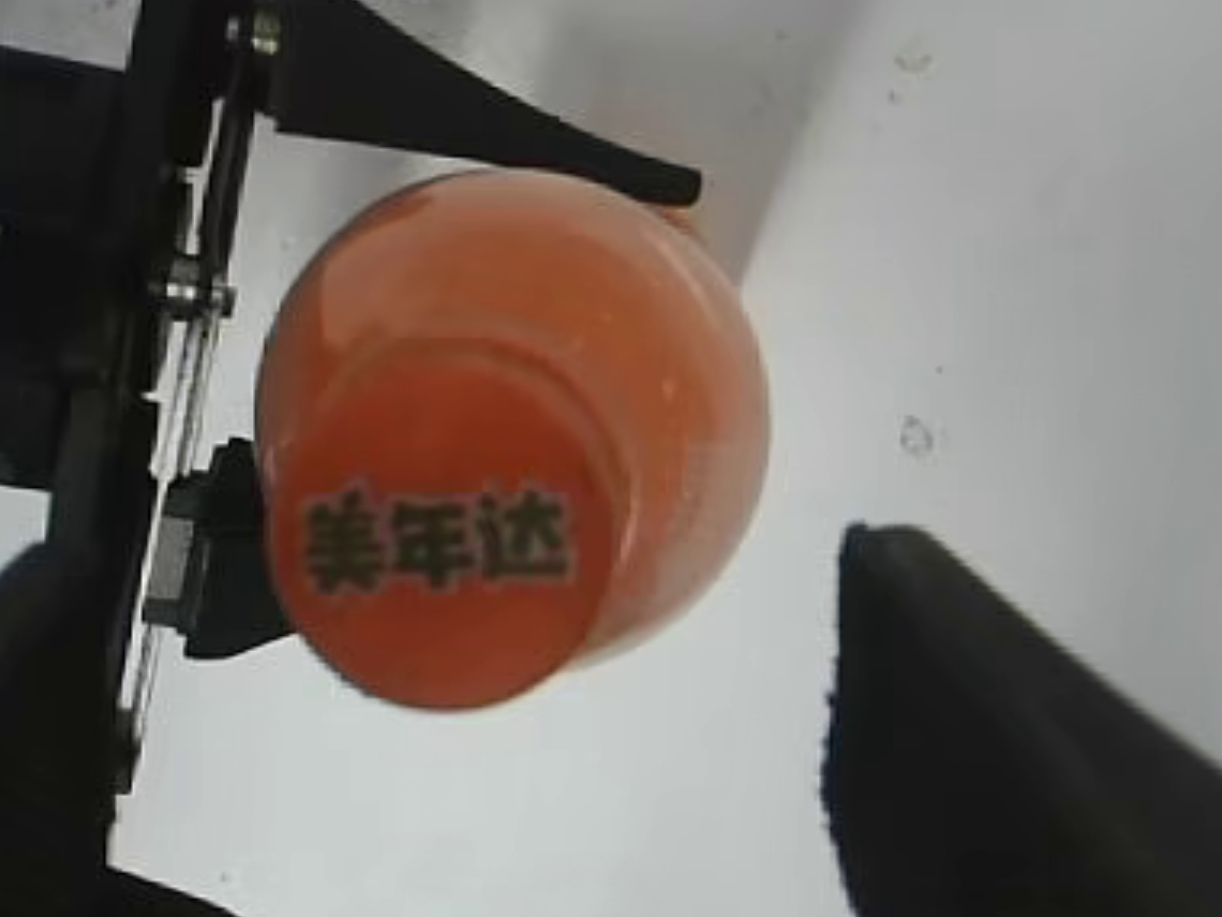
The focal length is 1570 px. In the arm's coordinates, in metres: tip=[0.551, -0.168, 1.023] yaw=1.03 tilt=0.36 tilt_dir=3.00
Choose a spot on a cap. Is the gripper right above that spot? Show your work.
Cap: pixel (442, 509)
Going straight down, the gripper lands at: (485, 637)
Error right in the image ≈ -0.004 m
Error up in the image ≈ 0.010 m
Image right, in the arm's axes = (cos(yaw), sin(yaw)) = (cos(1.03), sin(1.03)) = (0.515, 0.857)
Image up, in the arm's axes = (-sin(yaw), cos(yaw)) = (-0.857, 0.515)
Move = error right × image right + error up × image up = -0.004 × (0.515, 0.857) + 0.010 × (-0.857, 0.515) = (-0.011, 0.002) m
Goal = tip + move = (0.551, -0.168) + (-0.011, 0.002) = (0.540, -0.166) m
Length of the move = √((-0.011)² + 0.002²) = 0.011 m
Lined up (within 0.02 m)? 0.011 < 0.02, so yes
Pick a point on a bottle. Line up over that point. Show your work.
Bottle: pixel (516, 387)
Going straight down, the gripper lands at: (485, 637)
Error right in the image ≈ 0.002 m
Error up in the image ≈ 0.020 m
Image right, in the arm's axes = (cos(yaw), sin(yaw)) = (cos(1.03), sin(1.03)) = (0.515, 0.857)
Image up, in the arm's axes = (-sin(yaw), cos(yaw)) = (-0.857, 0.515)
Move = error right × image right + error up × image up = 0.002 × (0.515, 0.857) + 0.020 × (-0.857, 0.515) = (-0.016, 0.012) m
Goal = tip + move = (0.551, -0.168) + (-0.016, 0.012) = (0.535, -0.156) m
Length of the move = √((-0.016)² + 0.012²) = 0.02000 m
Lined up before the move (within 0.02 m)? 0.02000 ≥ 0.02, so no
